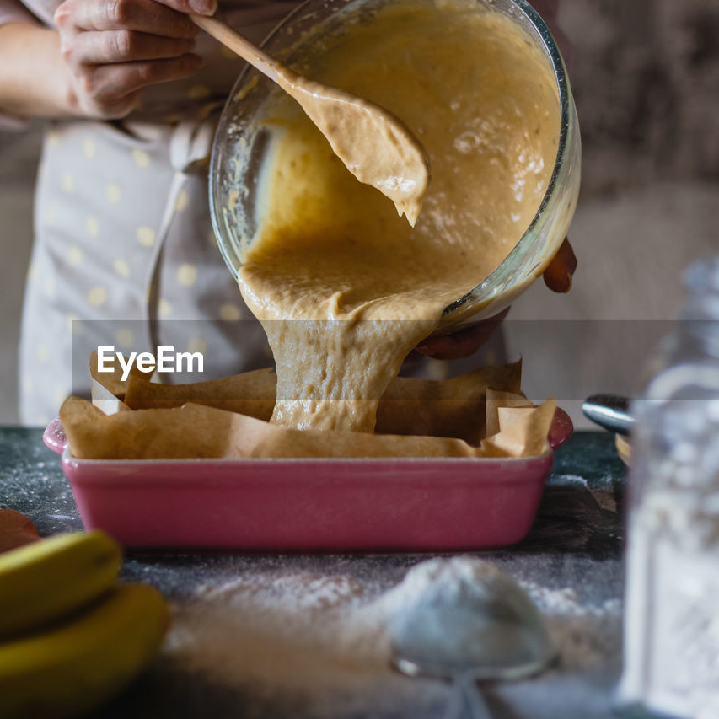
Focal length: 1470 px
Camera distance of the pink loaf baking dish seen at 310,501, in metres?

around 0.752 metres

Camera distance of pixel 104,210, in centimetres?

around 108.9 centimetres

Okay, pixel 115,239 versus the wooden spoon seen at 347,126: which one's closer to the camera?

the wooden spoon seen at 347,126

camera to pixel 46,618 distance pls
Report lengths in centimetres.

around 62.8 centimetres

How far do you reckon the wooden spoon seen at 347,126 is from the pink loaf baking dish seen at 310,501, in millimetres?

around 221 millimetres

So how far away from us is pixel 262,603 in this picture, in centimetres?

around 71.7 centimetres

